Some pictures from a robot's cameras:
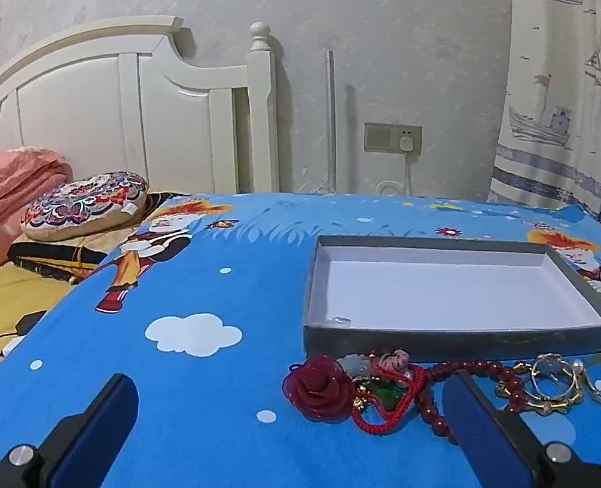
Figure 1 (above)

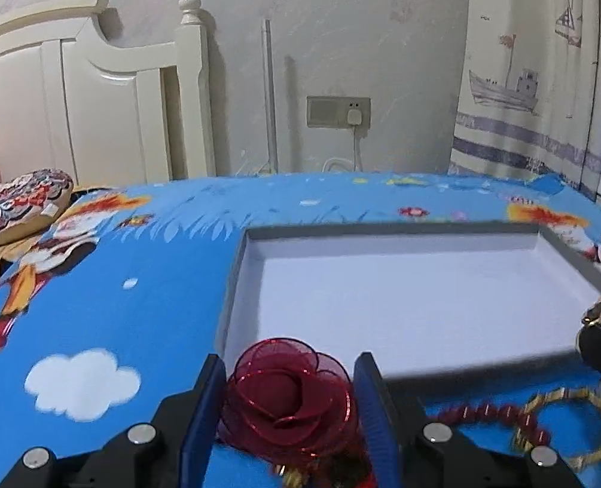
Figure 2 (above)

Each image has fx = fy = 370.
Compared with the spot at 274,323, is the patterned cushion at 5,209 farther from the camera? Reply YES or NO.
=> YES.
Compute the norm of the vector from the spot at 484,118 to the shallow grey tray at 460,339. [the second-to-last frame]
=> 0.994 m.
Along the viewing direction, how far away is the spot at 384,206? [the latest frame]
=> 0.441 m.
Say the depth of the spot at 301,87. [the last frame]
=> 0.946 m.
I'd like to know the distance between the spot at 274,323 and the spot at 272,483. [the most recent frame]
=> 0.115 m.
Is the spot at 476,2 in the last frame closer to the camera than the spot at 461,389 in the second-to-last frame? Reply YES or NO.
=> NO.
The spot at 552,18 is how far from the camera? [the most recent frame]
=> 0.508 m.
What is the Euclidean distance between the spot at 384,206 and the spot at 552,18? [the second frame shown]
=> 0.589 m.
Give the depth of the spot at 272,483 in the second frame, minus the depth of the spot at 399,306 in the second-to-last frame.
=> -0.193 m.
